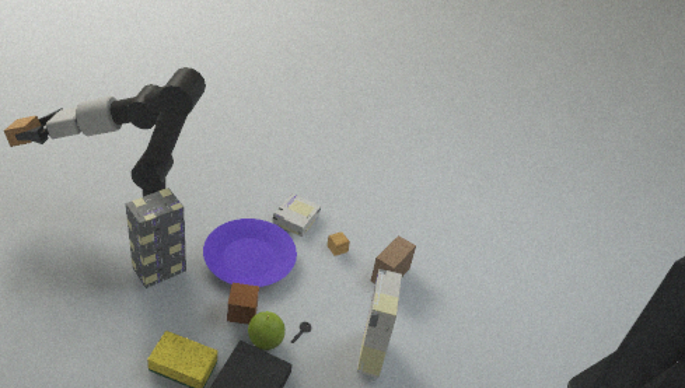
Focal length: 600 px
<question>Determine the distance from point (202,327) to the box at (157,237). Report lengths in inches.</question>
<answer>7.2</answer>
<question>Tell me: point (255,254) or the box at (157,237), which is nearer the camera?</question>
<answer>box at (157,237)</answer>
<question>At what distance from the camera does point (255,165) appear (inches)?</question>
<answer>57.5</answer>
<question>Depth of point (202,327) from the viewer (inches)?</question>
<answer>42.7</answer>
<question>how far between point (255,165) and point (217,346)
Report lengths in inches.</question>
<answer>20.6</answer>
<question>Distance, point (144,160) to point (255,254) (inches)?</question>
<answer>11.8</answer>
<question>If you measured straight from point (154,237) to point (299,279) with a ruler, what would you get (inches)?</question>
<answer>12.0</answer>
